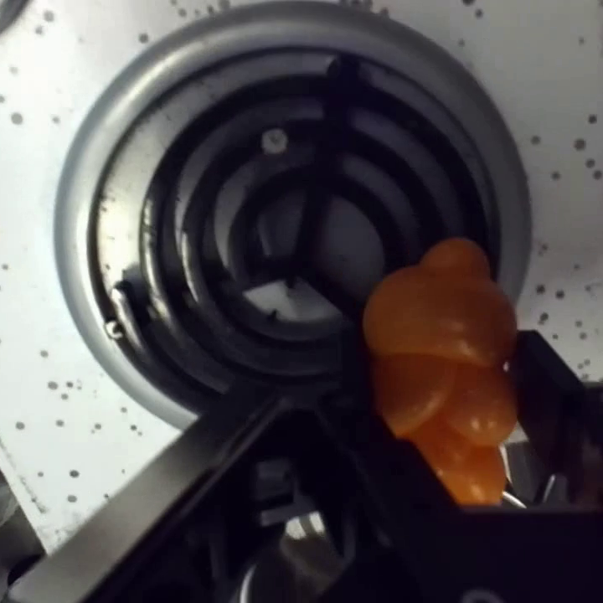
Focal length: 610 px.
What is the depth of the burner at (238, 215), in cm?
17.0
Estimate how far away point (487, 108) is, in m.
0.165
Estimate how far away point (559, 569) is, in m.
0.083
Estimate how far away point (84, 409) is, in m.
0.200
